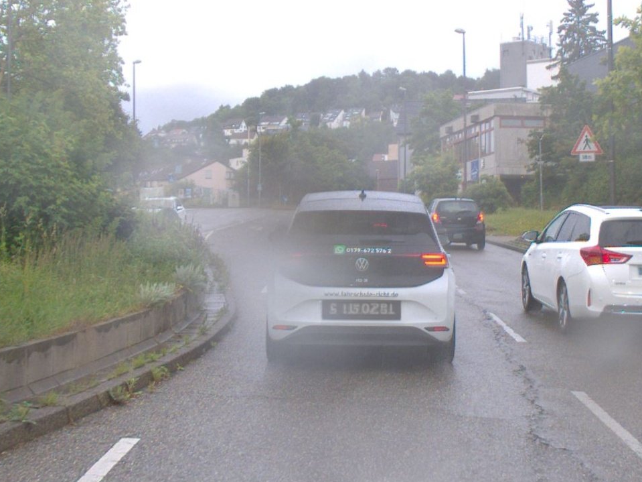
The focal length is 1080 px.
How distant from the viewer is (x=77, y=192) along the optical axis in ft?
42.5

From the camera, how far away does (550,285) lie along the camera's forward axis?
1345 centimetres

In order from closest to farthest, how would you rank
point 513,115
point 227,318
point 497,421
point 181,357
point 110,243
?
point 497,421 < point 181,357 < point 110,243 < point 227,318 < point 513,115

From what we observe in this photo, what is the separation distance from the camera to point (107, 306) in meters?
9.77

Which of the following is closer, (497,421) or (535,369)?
(497,421)

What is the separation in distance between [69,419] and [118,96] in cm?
5356

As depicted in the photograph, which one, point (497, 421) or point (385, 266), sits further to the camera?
point (385, 266)

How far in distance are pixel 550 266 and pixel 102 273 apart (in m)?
5.46

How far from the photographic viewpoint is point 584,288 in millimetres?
11534

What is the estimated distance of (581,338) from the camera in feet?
38.5

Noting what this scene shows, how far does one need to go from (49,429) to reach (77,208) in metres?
6.24

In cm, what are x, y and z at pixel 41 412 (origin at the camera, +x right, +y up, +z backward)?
(-178, -104, -715)

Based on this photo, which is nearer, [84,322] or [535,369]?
[84,322]

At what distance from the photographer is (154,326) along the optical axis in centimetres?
1049

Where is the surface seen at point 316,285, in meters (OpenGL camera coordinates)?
(-0.03, -0.36, -9.31)

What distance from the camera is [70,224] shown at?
41.4 feet

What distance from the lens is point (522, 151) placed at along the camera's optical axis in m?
76.2

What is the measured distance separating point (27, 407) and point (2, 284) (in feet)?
9.52

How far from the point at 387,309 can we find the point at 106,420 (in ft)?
8.69

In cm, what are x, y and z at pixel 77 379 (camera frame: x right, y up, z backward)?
(-178, -97, -819)

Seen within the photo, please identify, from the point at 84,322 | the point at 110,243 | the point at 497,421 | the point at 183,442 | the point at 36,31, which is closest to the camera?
the point at 183,442

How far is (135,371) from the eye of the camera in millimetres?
8596

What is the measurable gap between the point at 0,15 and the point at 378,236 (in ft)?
175
